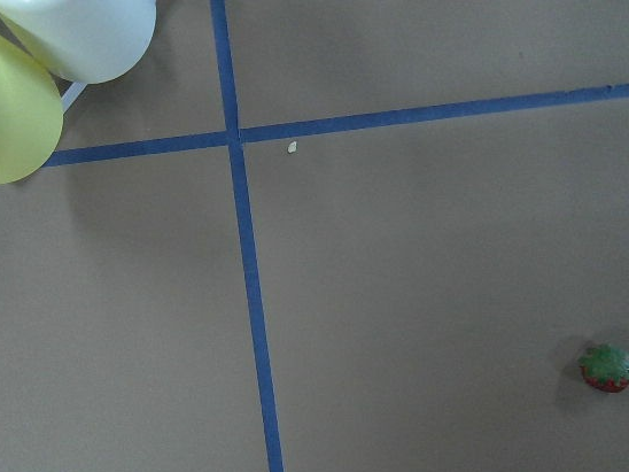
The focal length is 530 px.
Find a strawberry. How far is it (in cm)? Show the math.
Pixel: (605, 370)
Opposite edges: (603, 343), (603, 391)
Apparent span = 391 − 343 = 48 px
Real span ≈ 3.1 cm
Depth = focal length × real span / apparent span = 530 × 3.1 / 48 = 34.2 cm
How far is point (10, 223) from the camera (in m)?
0.36
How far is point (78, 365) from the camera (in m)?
0.36
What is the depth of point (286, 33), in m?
0.36
